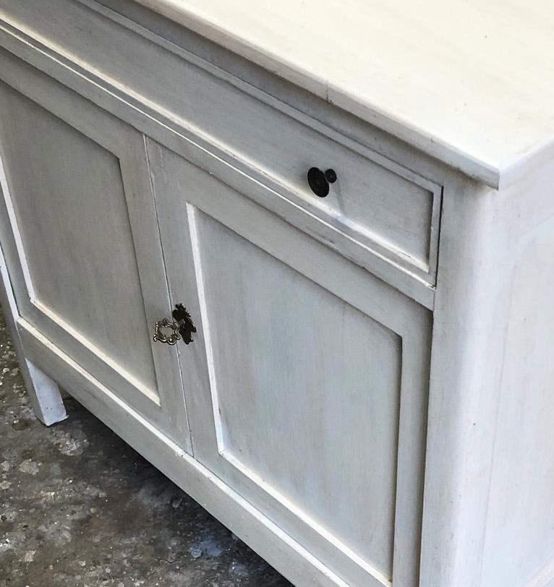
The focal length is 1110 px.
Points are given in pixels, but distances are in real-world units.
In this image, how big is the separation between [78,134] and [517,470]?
2.06ft

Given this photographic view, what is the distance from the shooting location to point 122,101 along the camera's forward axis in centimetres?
116

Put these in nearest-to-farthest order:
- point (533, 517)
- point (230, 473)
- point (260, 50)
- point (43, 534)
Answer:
point (260, 50) < point (533, 517) < point (230, 473) < point (43, 534)

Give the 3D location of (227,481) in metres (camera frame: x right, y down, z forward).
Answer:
(-0.06, 0.24, 1.41)

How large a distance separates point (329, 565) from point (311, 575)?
41mm

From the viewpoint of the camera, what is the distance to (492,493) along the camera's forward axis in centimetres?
107

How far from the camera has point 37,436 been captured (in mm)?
1844

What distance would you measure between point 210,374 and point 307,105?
48 centimetres

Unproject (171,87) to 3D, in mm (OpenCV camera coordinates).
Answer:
(-102, -198, 1075)

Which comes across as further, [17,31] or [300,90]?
[17,31]

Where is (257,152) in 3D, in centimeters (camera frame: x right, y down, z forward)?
(-2, -13, 101)

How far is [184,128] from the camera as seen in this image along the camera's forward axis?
108 centimetres

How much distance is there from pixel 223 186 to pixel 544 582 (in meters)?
0.59

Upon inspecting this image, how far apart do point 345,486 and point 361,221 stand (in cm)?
37

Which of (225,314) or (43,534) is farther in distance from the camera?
(43,534)

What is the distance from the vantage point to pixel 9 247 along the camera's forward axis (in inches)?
64.1

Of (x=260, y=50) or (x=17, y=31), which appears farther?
(x=17, y=31)

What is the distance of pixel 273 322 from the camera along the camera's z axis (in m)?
1.14

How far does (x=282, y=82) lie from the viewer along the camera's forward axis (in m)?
0.92

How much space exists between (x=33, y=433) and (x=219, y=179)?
0.91m

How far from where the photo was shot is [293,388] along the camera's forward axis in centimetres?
118

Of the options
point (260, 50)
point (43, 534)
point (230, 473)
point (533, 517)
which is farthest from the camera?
point (43, 534)

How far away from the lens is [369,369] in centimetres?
105
